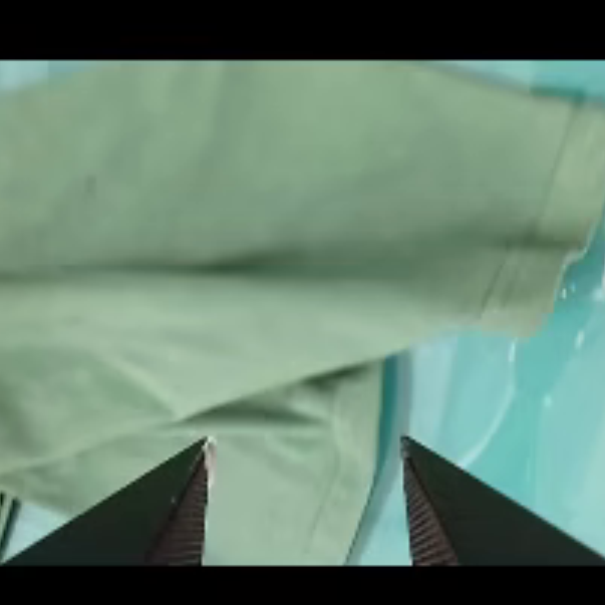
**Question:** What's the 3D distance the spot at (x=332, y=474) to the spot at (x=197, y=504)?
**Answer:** 213 mm

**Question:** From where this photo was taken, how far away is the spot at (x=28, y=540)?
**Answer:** 419 mm

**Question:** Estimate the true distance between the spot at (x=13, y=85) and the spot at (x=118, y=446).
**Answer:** 196 mm

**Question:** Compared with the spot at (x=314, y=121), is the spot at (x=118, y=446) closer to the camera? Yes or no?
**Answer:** no

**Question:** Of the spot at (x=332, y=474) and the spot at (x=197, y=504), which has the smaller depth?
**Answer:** the spot at (x=197, y=504)

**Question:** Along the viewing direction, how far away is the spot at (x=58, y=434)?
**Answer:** 376 mm

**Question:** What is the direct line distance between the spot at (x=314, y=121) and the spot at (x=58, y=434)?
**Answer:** 218 mm

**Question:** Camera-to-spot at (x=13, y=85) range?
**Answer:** 339 mm

